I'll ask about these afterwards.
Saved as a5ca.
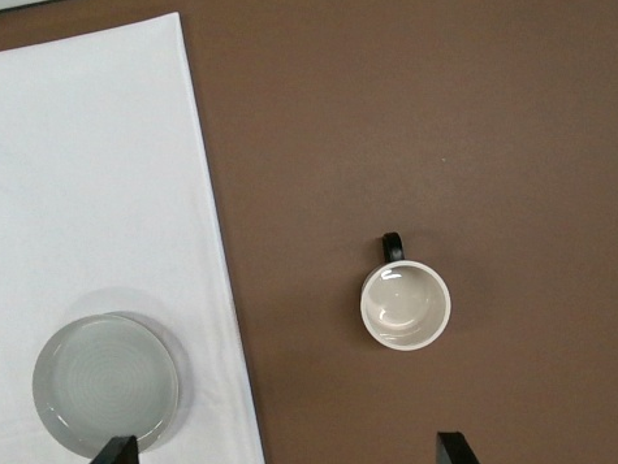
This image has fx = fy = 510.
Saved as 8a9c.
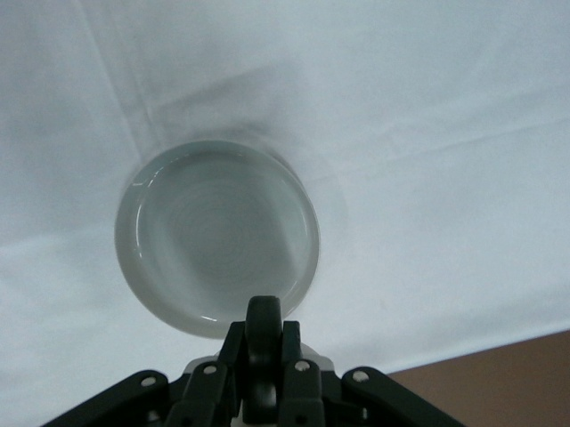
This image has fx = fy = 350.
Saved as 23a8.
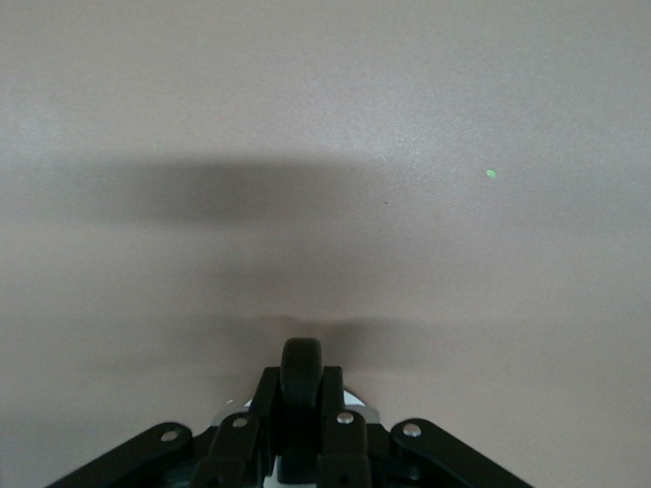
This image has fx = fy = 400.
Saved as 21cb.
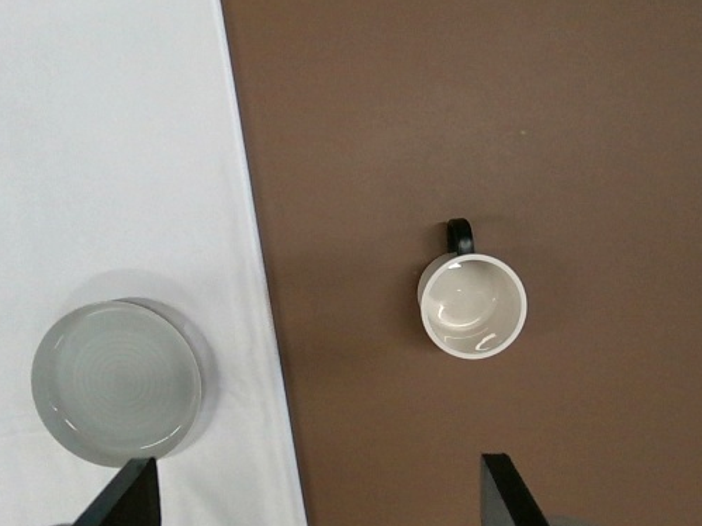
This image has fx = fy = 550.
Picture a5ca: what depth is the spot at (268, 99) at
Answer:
Around 619 mm
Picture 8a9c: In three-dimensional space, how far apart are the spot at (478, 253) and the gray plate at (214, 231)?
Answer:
Around 240 mm
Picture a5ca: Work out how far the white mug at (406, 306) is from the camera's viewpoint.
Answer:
Around 598 mm
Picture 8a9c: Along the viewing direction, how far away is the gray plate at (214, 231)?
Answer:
Around 313 mm
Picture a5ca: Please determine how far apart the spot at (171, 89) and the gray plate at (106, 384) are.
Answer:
Around 376 mm
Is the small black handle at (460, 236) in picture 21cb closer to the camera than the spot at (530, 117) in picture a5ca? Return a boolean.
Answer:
True
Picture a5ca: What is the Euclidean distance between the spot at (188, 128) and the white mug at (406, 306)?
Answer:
Around 343 mm
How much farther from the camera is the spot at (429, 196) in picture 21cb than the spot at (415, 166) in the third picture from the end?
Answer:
259 mm
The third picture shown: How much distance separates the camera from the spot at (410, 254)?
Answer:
Around 193 mm
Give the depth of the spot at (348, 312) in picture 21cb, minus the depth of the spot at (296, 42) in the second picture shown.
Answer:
293 mm
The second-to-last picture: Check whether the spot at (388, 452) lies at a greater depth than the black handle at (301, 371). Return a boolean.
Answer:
False
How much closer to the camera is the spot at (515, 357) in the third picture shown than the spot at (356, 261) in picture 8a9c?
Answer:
112 mm
